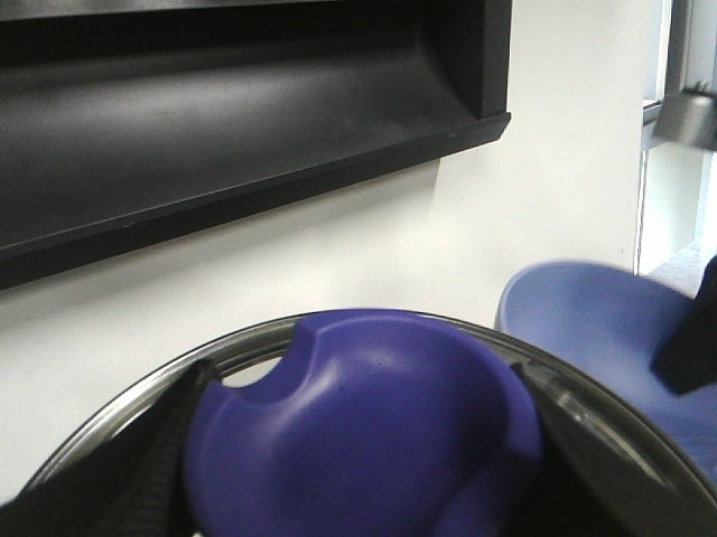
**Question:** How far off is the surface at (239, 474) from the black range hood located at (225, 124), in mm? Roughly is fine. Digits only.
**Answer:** 301

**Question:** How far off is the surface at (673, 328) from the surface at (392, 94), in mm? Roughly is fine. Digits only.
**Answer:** 256

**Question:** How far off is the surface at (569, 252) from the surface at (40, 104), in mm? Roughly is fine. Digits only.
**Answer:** 615

